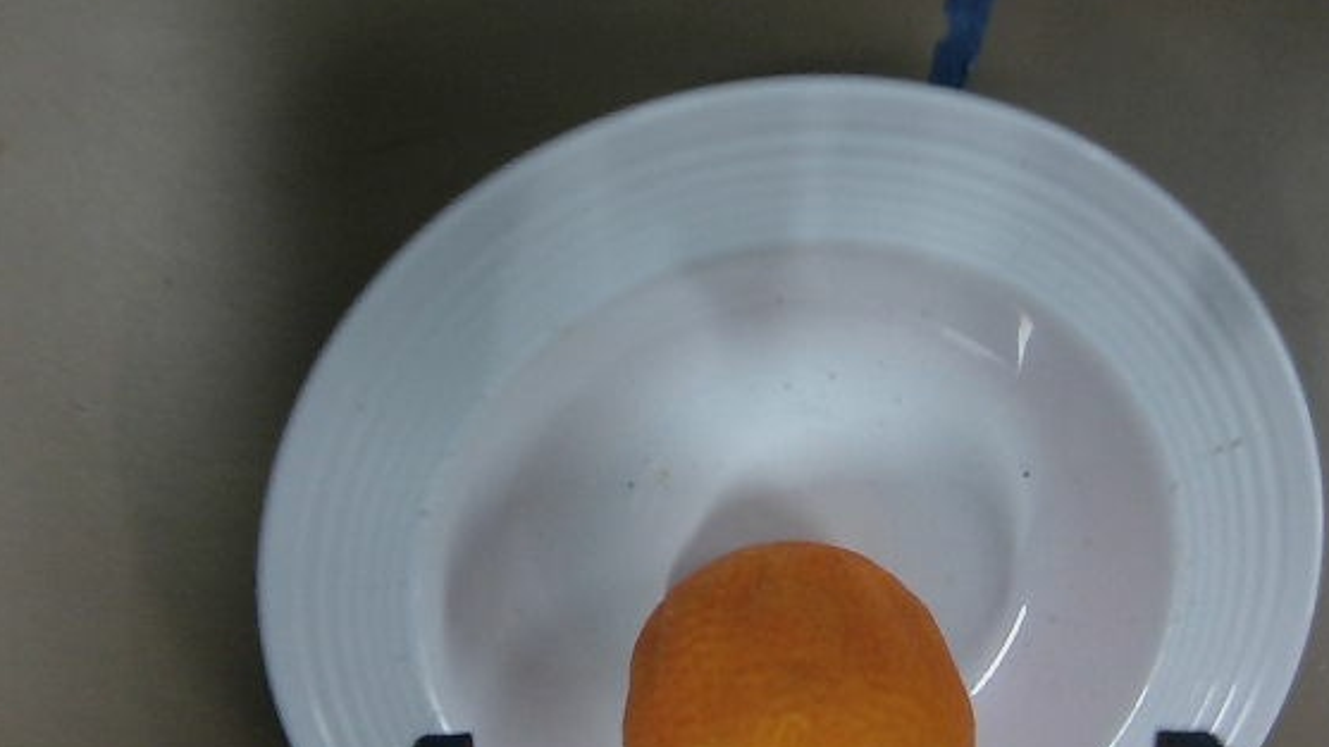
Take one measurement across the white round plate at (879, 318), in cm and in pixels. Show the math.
Physical size ~ 21.6 cm
Edge pixels: (268, 504), (1320, 504)
Size in pixels = 1320 - 268 = 1052 px
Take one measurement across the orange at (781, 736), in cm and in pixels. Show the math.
Physical size ~ 6.7 cm
Edge pixels: (623, 736), (972, 736)
Size in pixels = 972 - 623 = 349 px
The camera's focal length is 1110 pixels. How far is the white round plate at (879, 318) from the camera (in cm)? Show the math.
Distance = focal length * physical size / size in pixels = 1110 * 21.6 / 1052 = 22.8 cm
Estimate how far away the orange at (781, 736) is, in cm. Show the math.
Distance = focal length * physical size / size in pixels = 1110 * 6.7 / 349 = 21.3 cm
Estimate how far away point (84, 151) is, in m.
0.22
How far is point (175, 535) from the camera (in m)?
0.25
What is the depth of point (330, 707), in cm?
23.3
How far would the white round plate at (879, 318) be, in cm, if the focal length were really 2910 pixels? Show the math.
Distance = focal length * physical size / size in pixels = 2910 * 21.6 / 1052 = 59.7 cm
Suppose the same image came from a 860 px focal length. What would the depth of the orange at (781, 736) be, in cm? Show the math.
Distance = focal length * physical size / size in pixels = 860 * 6.7 / 349 = 16.5 cm
